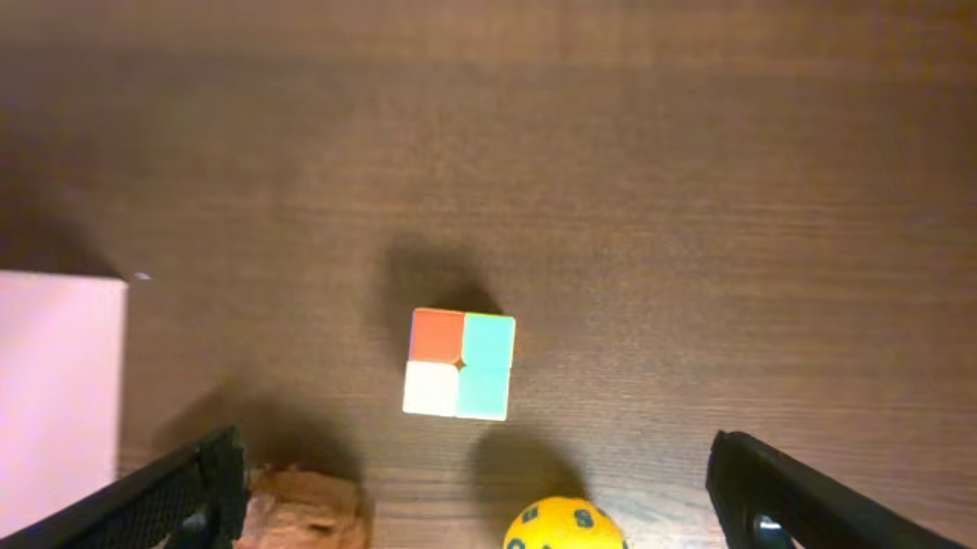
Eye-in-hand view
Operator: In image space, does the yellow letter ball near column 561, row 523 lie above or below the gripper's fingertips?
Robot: below
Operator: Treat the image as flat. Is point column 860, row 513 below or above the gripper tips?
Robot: below
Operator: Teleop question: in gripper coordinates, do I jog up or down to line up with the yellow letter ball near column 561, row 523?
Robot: down
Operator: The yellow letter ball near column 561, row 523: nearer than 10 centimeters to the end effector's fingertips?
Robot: no
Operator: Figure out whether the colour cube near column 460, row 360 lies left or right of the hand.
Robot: left
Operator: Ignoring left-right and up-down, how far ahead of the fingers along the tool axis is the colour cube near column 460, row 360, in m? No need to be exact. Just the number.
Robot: 0.13
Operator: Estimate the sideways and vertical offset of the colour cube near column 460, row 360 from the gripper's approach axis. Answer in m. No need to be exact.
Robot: left by 0.01, down by 0.07
